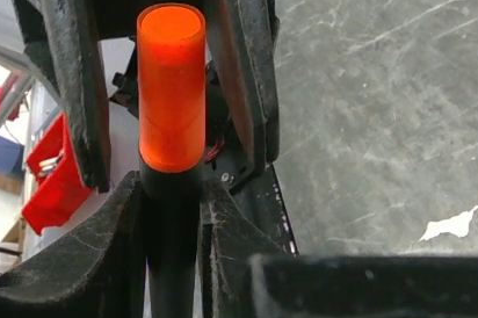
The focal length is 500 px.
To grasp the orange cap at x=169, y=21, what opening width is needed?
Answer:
It measures about 0.6 inches.
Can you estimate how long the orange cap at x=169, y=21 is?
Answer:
1.5 inches.
